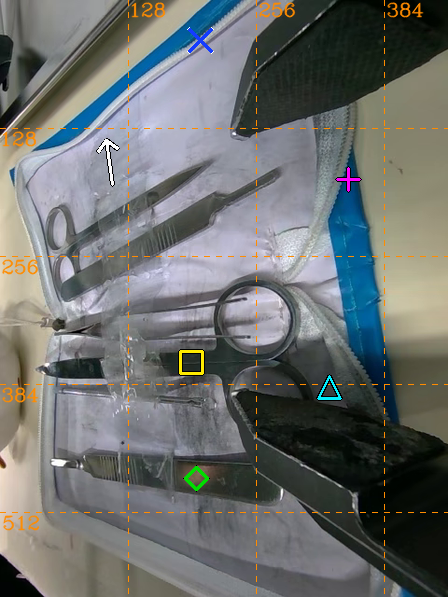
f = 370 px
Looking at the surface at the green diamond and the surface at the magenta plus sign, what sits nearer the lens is the surface at the magenta plus sign.
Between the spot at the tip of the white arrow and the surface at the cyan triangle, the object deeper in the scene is the spot at the tip of the white arrow.
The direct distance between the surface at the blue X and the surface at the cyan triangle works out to 4.6 inches.
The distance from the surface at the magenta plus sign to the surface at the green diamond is 4.0 inches.
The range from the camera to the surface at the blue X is 4.7 inches.
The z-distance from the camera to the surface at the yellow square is 4.7 inches.
